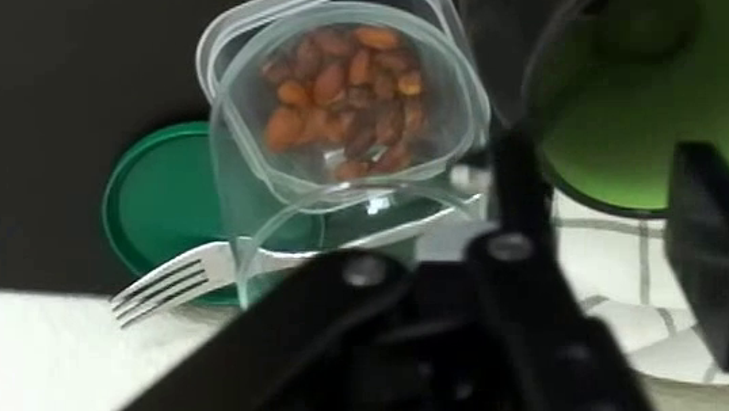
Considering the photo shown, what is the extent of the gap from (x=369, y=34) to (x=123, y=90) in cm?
10.0

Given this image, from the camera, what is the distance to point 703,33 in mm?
260

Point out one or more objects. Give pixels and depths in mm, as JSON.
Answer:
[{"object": "fork", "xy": [175, 282], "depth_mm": 423}]

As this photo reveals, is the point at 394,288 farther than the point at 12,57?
No

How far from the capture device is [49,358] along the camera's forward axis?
1.496 feet

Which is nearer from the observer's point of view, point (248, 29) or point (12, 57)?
point (248, 29)

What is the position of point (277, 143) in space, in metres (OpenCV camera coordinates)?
(-0.030, -0.022, 0.350)

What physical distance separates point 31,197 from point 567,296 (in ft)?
1.09

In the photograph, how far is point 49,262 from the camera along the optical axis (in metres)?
0.43

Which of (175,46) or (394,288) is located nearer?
(394,288)

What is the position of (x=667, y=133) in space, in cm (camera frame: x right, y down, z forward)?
(8.6, -2.0, 27.7)

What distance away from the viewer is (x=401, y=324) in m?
0.12

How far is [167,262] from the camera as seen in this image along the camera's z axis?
41.9 cm

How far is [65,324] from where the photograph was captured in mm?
445

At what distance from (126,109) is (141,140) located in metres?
0.01

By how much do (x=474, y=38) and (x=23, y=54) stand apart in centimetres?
17.5

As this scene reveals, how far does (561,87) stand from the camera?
0.27 meters

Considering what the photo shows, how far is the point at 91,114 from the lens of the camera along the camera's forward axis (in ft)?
1.25
